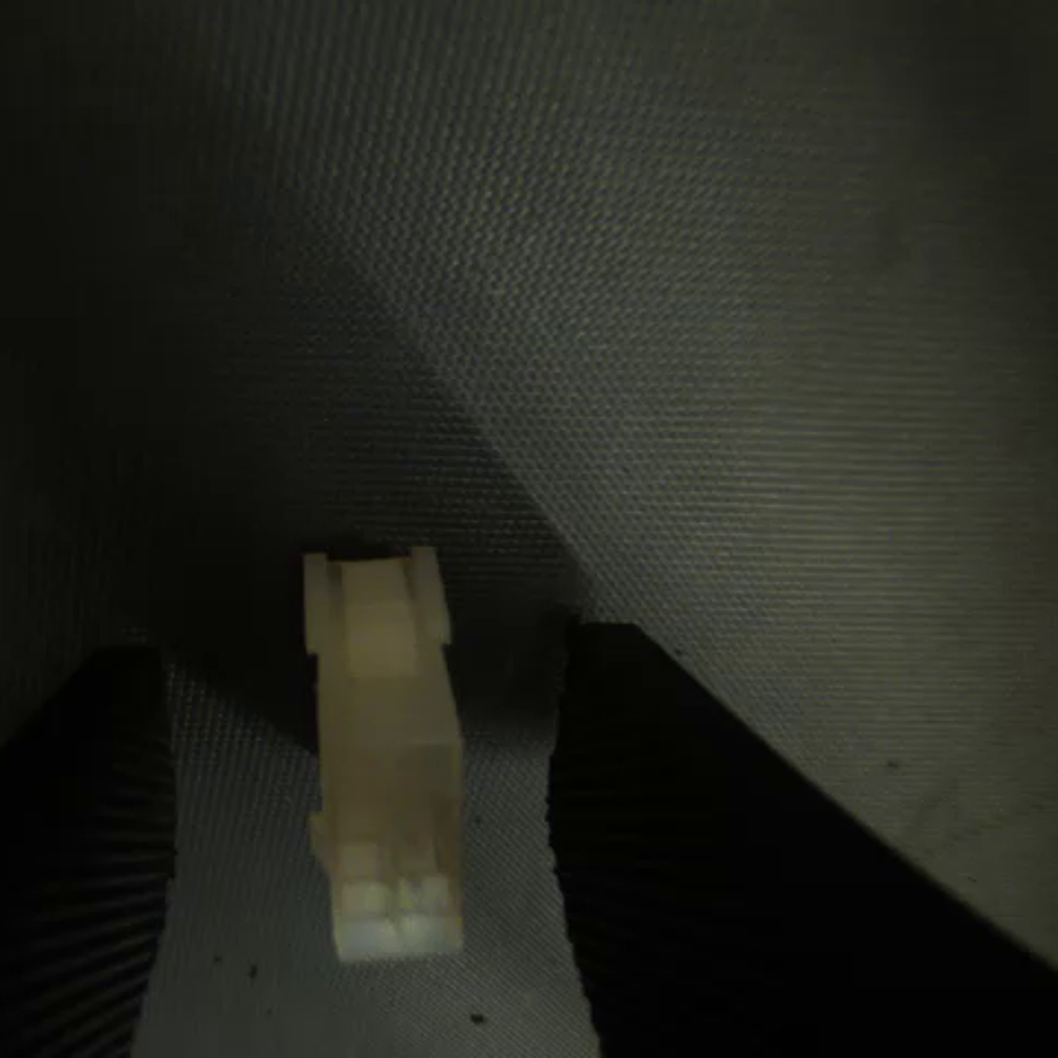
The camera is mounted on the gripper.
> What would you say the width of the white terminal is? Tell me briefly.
The true width of the white terminal is 1.2 cm.
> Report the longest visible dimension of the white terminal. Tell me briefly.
The span of the white terminal along its longest direction is 3.7 cm.
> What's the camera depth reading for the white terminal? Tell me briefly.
From the viewpoint of this photo, the white terminal is 11.3 cm away.
